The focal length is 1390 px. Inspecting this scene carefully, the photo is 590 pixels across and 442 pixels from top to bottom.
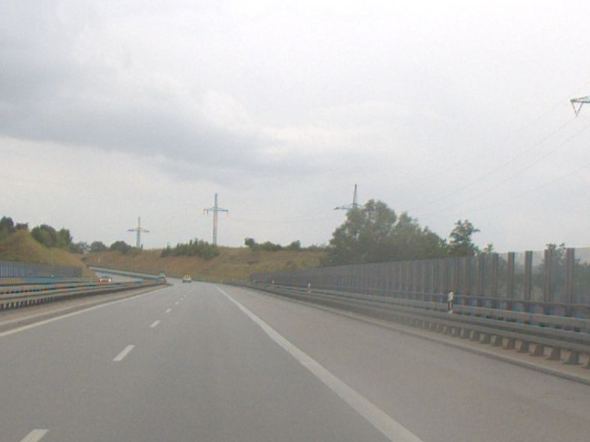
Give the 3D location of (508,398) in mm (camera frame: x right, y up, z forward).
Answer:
(2833, -2261, 18584)

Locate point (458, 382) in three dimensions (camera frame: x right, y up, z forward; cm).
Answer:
(250, -236, 2133)

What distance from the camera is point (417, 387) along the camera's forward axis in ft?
66.7

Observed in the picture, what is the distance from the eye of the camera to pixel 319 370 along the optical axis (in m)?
23.8

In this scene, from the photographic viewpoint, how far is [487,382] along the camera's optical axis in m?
21.3

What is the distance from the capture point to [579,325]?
25897 mm

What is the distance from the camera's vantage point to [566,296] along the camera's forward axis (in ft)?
103

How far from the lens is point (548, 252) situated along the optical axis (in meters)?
33.0

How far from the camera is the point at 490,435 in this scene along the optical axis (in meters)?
14.2

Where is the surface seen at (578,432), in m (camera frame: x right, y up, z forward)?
(2.94, -2.10, 14.51)

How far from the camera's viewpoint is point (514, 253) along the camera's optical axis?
37076 millimetres

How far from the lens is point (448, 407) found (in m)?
17.2
